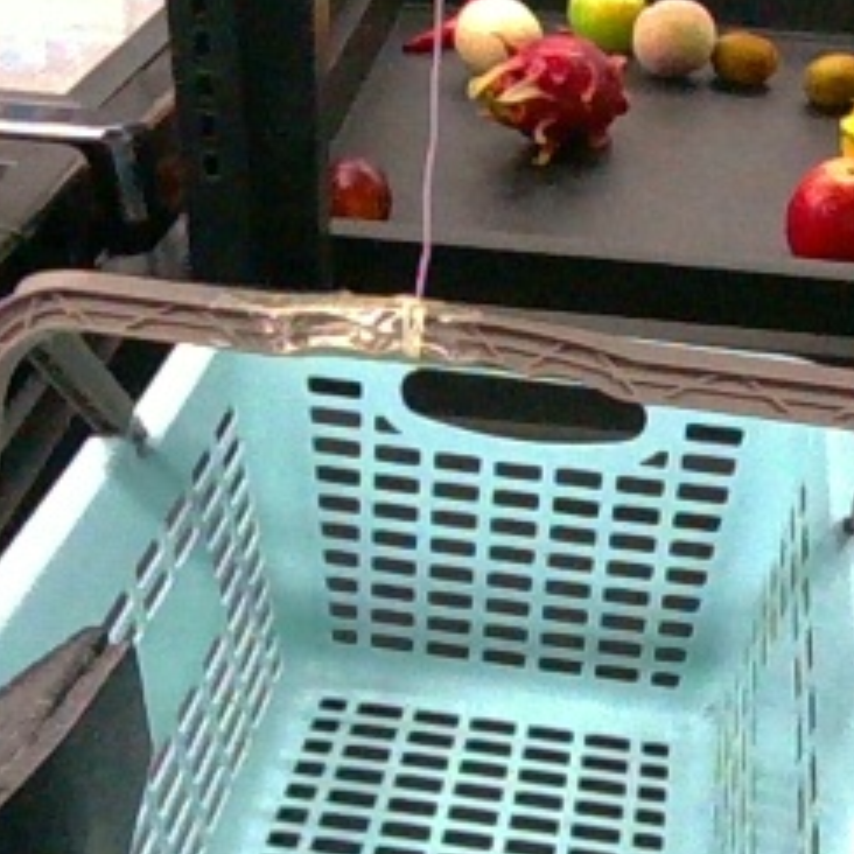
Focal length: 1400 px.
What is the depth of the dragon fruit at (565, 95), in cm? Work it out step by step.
Physical span ~ 10.8 cm
Edges: (522, 50), (606, 139)
Span in the image = sqrt((606 - 522)**2 + (139 - 50)**2) = 122 px
Depth = focal length * physical span / span in the image = 1400 * 10.8 / 122 = 123.9 cm
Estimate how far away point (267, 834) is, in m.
0.613
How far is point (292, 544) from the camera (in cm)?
66.6
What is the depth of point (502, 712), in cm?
68.6
